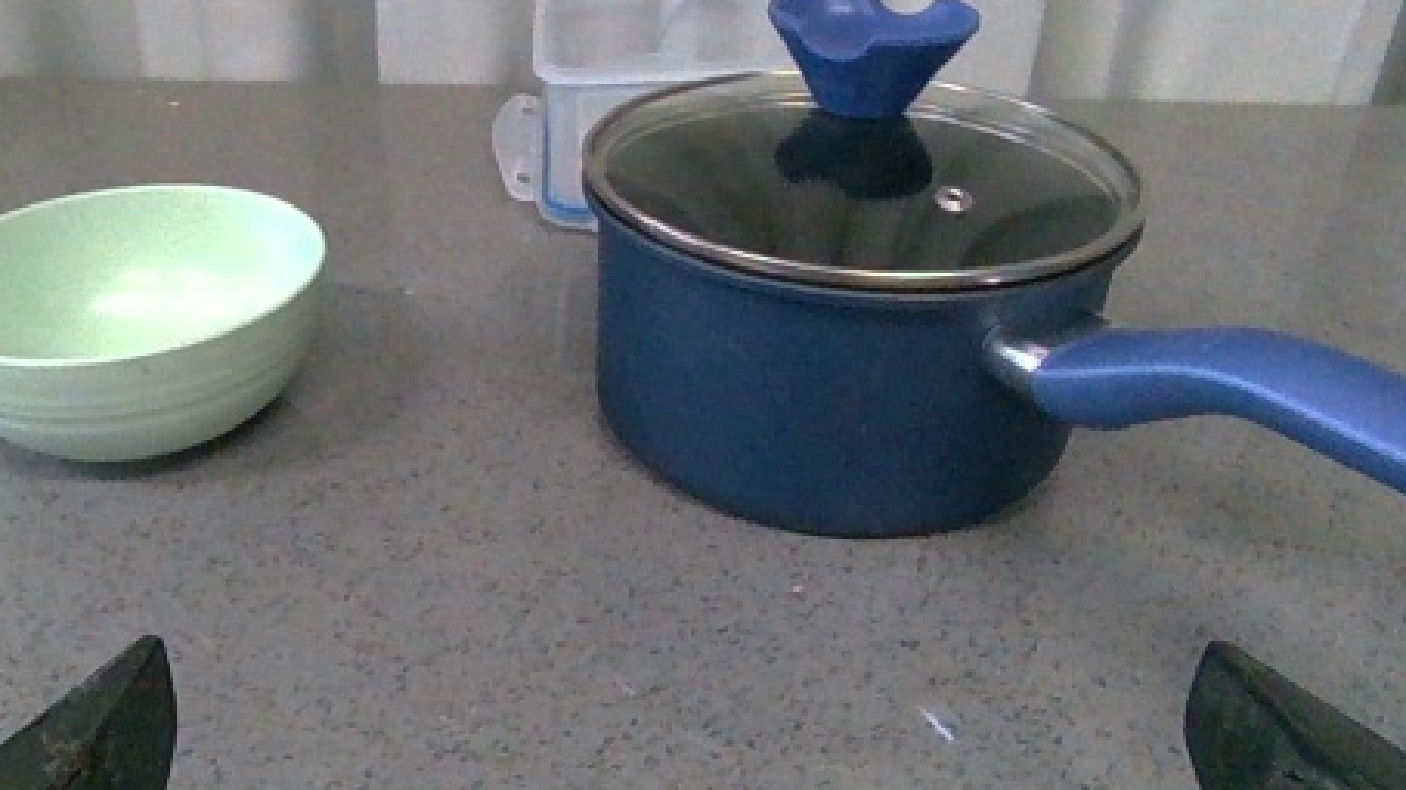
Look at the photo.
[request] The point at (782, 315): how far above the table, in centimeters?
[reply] It's 7.6 cm up.
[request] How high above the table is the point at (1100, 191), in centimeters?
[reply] It's 9.1 cm up.
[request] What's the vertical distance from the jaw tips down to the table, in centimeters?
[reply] The drop is 15.5 cm.
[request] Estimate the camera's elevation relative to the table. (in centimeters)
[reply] It's 22.6 cm up.
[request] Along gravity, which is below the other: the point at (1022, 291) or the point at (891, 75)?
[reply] The point at (1022, 291) is lower.
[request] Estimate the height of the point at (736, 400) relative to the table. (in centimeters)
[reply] Its height is 4.4 cm.
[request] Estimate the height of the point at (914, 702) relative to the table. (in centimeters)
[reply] It's 0.0 cm up.
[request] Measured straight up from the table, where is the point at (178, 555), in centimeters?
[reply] Its height is 0.0 cm.
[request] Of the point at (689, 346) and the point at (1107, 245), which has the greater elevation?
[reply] It's the point at (1107, 245).
